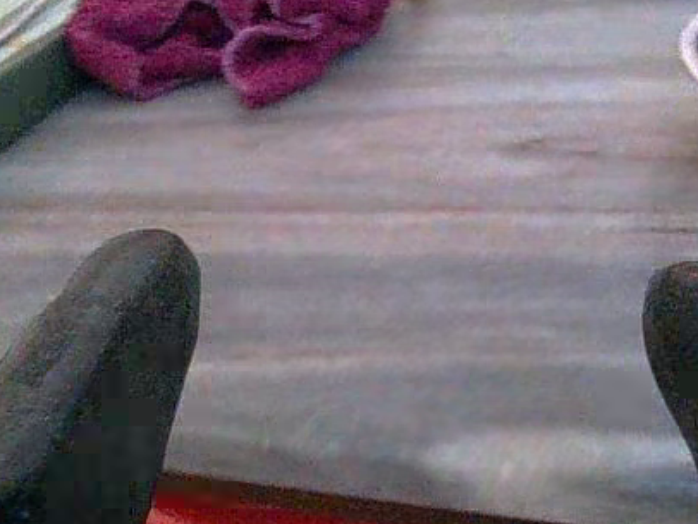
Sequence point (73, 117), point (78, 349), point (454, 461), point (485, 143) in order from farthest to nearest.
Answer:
point (73, 117)
point (485, 143)
point (454, 461)
point (78, 349)

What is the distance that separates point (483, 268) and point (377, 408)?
0.168 feet

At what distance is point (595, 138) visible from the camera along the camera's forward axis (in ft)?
0.733

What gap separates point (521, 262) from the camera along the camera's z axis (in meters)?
0.177

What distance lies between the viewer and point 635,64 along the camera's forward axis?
26.5 cm

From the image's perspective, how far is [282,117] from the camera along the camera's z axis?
25.1cm

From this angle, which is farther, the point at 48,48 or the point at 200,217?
the point at 48,48

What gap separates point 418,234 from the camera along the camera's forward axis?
19.0 centimetres

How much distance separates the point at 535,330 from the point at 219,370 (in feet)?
0.237

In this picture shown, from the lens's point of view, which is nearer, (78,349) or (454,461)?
(78,349)

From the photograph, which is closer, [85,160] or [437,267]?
[437,267]

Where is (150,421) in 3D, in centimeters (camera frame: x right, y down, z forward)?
(-2.3, 1.9, 8.3)

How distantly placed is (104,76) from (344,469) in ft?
0.640

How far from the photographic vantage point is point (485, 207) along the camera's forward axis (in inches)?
7.79

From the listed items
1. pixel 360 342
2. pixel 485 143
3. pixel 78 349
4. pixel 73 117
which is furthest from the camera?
pixel 73 117

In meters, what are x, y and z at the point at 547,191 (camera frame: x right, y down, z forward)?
(0.059, -0.021, 0.201)

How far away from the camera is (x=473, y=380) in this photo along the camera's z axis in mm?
148

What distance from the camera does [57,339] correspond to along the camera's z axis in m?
0.071

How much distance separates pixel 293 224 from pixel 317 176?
26 mm

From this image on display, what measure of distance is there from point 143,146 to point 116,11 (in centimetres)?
6.9

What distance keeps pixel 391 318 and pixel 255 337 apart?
0.105 feet

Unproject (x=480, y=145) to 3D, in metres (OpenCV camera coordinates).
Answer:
(0.043, -0.039, 0.225)

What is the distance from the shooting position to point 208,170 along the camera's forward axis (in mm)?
225
